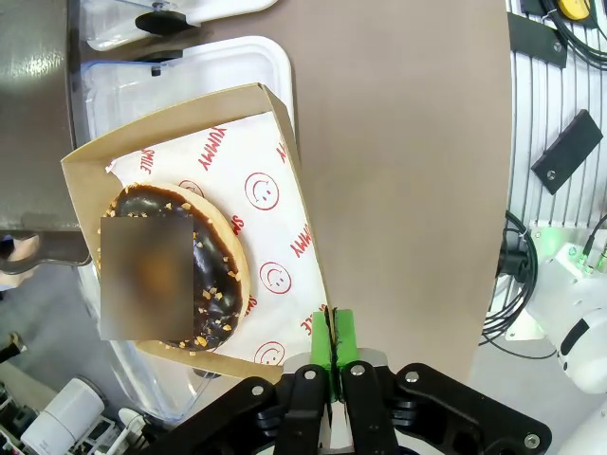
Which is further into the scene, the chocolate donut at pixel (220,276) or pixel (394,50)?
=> Pixel (394,50).
